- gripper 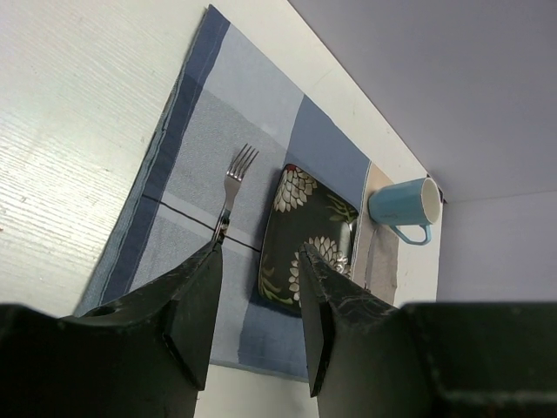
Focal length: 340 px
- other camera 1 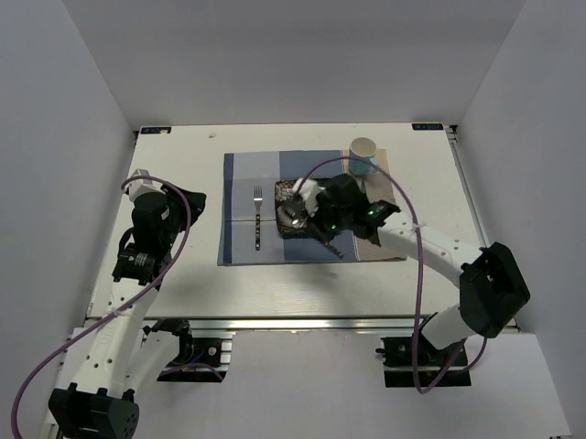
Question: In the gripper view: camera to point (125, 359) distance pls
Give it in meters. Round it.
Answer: 0.05 m

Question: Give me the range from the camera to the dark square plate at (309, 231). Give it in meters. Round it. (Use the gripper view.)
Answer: 0.52 m

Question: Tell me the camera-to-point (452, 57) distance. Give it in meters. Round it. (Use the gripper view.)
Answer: 0.57 m

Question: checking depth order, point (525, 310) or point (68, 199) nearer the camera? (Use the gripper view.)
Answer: point (525, 310)

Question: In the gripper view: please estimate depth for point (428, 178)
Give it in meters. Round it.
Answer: 0.59 m

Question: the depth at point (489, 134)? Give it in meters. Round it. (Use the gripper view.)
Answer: 0.71 m

